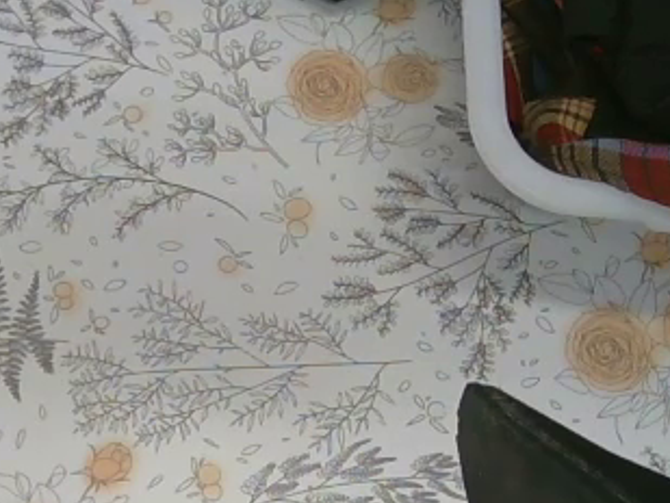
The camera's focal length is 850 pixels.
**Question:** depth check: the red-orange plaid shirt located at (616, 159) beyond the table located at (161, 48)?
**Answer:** nope

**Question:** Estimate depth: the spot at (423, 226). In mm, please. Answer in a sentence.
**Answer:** The camera sees the spot at (423, 226) at a depth of 413 millimeters.

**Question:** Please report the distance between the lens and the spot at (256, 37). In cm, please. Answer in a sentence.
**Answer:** The range from the camera to the spot at (256, 37) is 43.1 centimeters.

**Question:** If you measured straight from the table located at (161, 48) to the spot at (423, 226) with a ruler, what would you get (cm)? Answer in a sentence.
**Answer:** As the crow flies, the table located at (161, 48) to the spot at (423, 226) is 15.7 centimeters.

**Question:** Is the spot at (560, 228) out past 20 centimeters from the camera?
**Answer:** yep

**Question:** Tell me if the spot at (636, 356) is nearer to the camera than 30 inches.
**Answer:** yep

